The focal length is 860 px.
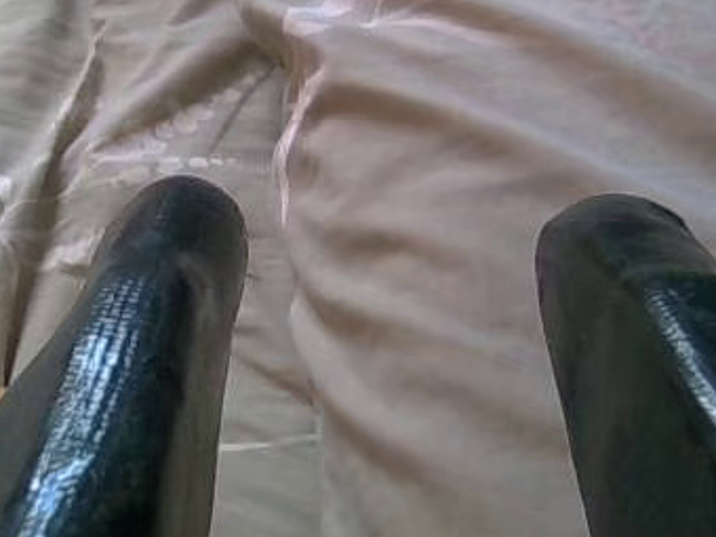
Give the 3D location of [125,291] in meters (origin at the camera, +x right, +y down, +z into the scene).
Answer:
(-0.020, 0.002, 0.072)

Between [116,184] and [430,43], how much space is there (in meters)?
0.173

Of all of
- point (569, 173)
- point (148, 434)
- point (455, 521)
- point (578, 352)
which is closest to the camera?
point (148, 434)

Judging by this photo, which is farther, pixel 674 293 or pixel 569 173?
pixel 569 173

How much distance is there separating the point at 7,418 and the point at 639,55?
0.275 metres

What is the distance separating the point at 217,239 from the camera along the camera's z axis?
90 millimetres

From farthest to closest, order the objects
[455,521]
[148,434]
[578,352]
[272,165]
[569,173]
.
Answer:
[272,165] > [569,173] > [455,521] > [578,352] > [148,434]

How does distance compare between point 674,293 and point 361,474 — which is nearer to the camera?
point 674,293

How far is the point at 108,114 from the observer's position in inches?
16.51

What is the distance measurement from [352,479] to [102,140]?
231mm

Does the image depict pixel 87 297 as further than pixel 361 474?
No

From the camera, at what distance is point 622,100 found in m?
0.284

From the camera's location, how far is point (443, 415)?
9.36 inches

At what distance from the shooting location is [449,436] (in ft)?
0.768

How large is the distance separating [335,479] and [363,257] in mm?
71

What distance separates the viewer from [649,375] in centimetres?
7.4

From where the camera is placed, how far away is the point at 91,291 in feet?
0.243

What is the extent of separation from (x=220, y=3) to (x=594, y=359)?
41.9 centimetres

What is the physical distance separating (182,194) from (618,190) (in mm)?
199

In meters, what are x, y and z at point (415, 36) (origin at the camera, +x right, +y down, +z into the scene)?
(0.021, -0.086, 0.307)

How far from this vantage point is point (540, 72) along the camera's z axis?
0.960ft

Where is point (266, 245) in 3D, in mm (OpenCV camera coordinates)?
(-42, -11, 381)

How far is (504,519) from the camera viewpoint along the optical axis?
0.723 feet
